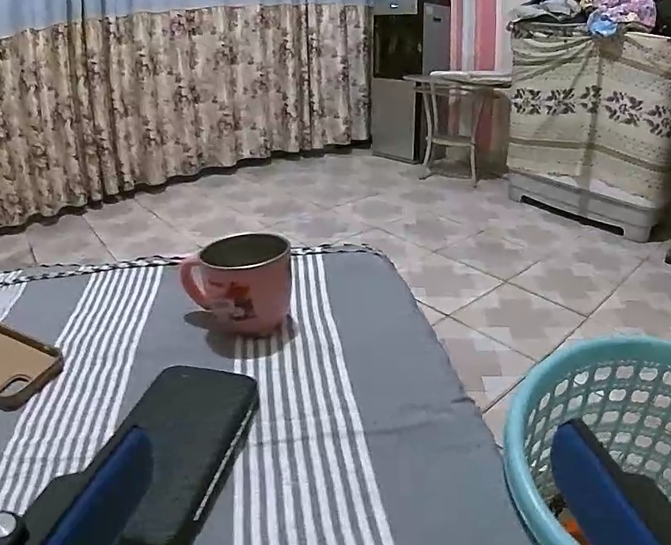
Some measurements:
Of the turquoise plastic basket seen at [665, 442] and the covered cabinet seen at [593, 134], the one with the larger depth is the covered cabinet.
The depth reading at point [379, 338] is 0.405 m.
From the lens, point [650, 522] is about 0.063 m away.
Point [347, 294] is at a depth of 0.470 m.
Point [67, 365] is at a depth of 0.374 m.
